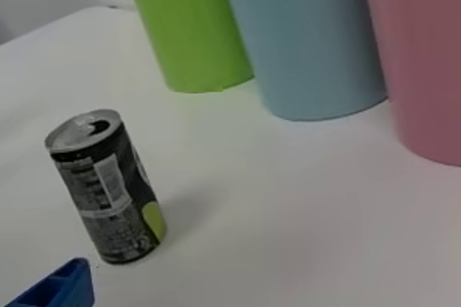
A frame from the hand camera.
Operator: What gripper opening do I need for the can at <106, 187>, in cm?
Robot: I'd estimate 5 cm.
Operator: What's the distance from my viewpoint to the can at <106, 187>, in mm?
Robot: That's 412 mm.
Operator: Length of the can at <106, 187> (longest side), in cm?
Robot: Probably 11 cm.
